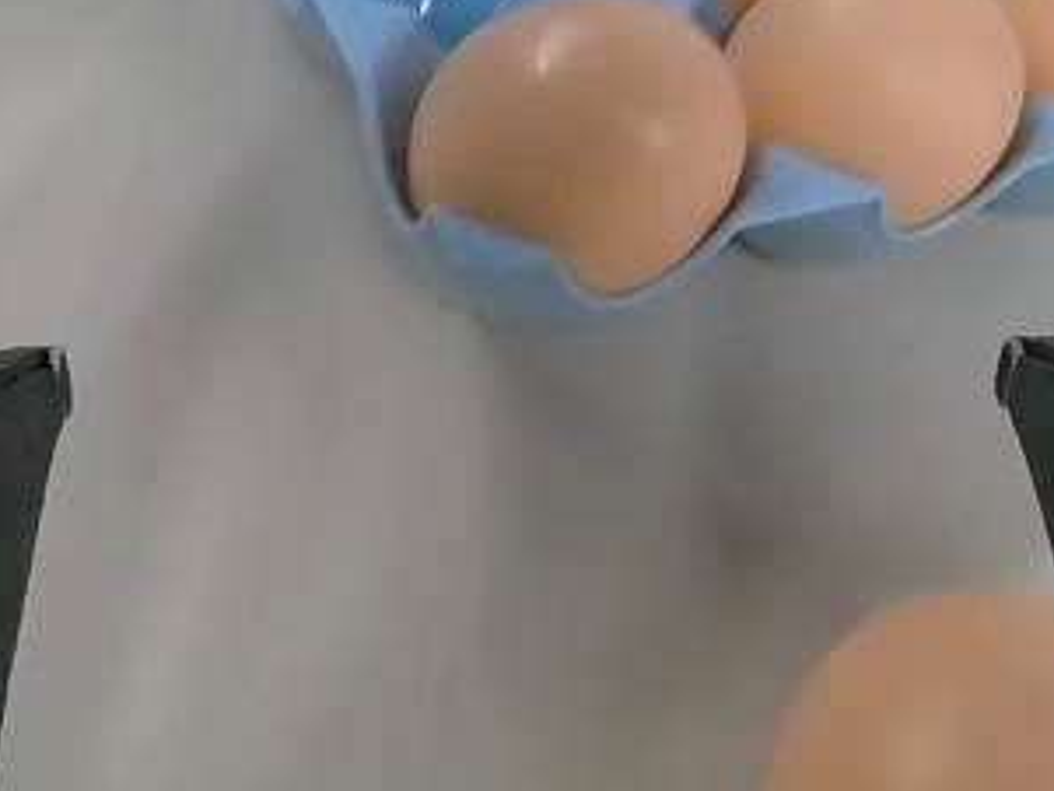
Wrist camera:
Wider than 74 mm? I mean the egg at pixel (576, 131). no
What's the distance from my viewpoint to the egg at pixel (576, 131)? 0.172 m
